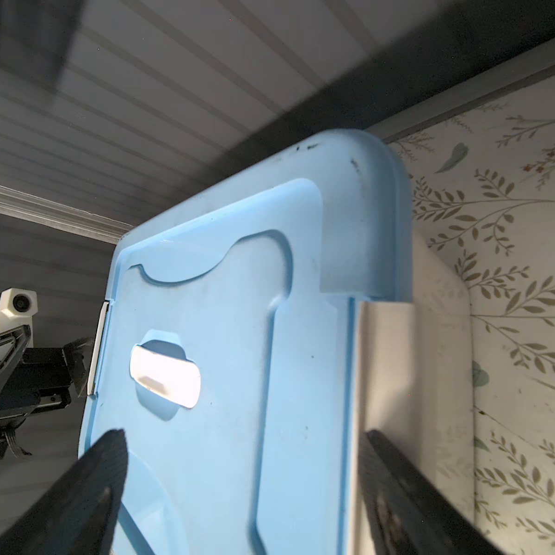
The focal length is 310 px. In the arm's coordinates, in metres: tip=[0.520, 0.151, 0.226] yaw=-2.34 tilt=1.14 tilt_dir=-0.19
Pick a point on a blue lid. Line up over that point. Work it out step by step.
Blue lid: pixel (239, 280)
Where the gripper would land: (303, 441)
Offset right in the picture ~ -0.035 m
Offset up in the picture ~ 0.069 m
Picture right, in the arm's axes = (cos(yaw), sin(yaw)) = (cos(-2.34), sin(-2.34)) = (-0.696, -0.718)
Picture up, in the arm's axes = (-sin(yaw), cos(yaw)) = (0.718, -0.696)
Move = offset right * picture right + offset up * picture up = -0.035 * (-0.696, -0.718) + 0.069 * (0.718, -0.696) = (0.074, -0.023) m
Goal = tip + move = (0.520, 0.151) + (0.074, -0.023) = (0.594, 0.128) m
Length of the move = sqrt(0.074**2 + (-0.023)**2) = 0.077 m
Already lined up (within 0.02 m)? 0.077 >= 0.02, so no
